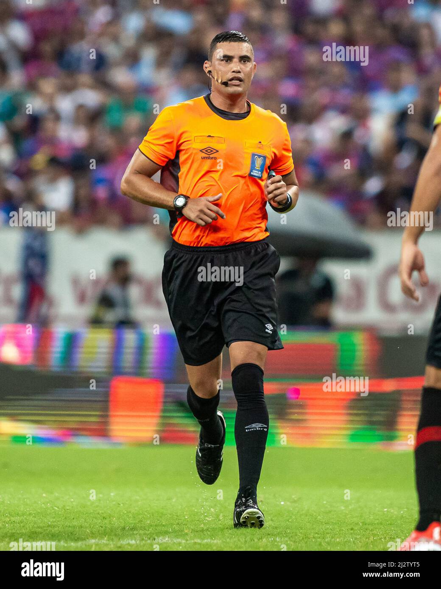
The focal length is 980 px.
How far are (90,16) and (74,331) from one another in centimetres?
857

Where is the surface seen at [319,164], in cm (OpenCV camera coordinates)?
(145, -190, 1427)

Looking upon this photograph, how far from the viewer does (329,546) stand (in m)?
4.46

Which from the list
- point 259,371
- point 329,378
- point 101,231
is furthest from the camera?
point 101,231

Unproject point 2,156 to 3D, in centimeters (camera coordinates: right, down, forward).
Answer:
(-327, -206, 1465)

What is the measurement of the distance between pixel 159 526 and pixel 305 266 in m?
7.46

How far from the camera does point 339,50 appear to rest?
15664 millimetres

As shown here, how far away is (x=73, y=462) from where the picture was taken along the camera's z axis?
26.7 feet

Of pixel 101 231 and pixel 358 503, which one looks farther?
pixel 101 231

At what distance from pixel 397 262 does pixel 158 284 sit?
3.08 meters

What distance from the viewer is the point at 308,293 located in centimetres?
1207

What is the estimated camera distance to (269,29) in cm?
1614

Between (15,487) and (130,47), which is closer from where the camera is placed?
(15,487)

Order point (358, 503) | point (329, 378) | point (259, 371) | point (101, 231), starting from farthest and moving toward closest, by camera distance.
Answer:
point (101, 231)
point (329, 378)
point (358, 503)
point (259, 371)

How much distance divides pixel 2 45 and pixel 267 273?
1209 centimetres

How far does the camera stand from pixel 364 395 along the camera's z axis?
9344mm

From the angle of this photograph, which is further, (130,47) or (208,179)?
(130,47)

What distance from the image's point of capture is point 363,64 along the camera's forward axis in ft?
51.0

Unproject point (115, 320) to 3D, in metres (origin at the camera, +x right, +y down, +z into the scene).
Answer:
(-1.32, 0.32, 12.27)

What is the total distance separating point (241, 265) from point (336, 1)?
1229cm

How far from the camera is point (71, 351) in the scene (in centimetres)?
961

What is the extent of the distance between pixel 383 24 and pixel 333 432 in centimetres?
928

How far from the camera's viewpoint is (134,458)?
8.38 metres
